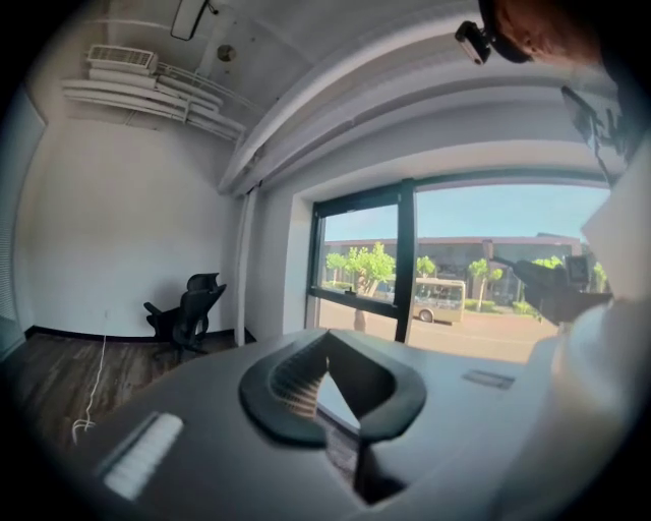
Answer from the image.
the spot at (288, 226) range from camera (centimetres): 124.1
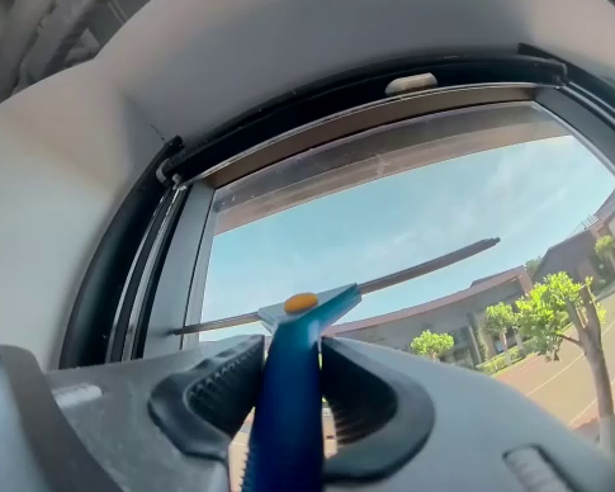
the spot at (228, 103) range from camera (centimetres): 30.0
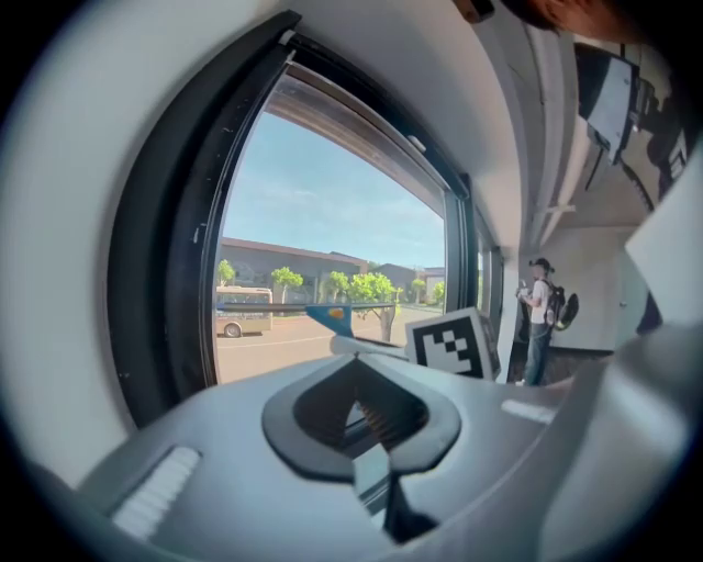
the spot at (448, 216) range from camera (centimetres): 60.6
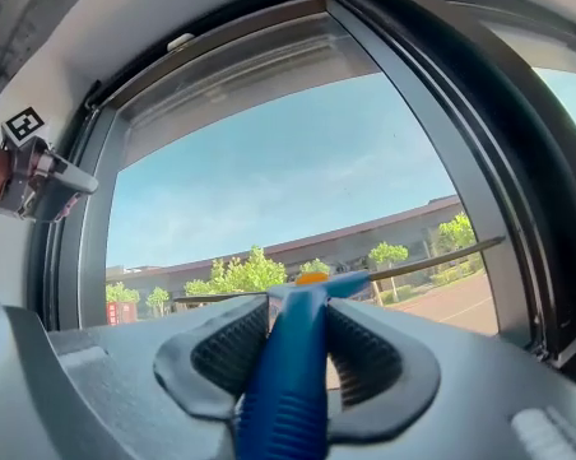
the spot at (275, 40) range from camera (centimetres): 36.8
